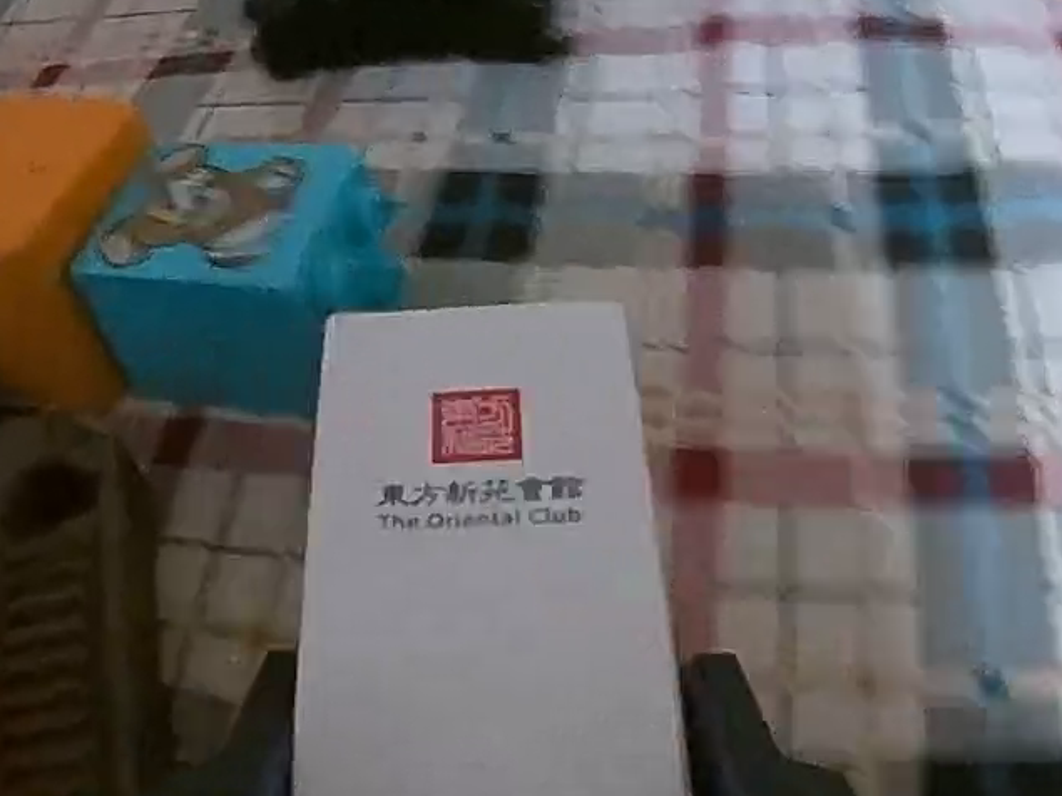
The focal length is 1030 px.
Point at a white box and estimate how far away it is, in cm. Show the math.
Location: (492, 602)
Edge pixels: (300, 621), (668, 613)
Apparent size = √((668 - 300)² + (621 - 613)²) = 368 px
Physical size ≈ 4.0 cm
Distance = focal length · physical size / apparent size = 1030 · 4.0 / 368 = 11.2 cm
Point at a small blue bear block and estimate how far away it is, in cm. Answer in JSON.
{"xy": [233, 268], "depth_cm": 14.1}
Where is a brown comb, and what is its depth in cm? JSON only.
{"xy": [66, 653], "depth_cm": 12.6}
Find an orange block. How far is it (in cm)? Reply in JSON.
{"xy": [15, 243], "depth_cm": 14.0}
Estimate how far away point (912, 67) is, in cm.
18.9
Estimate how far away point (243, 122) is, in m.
0.211
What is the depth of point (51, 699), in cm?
12.2
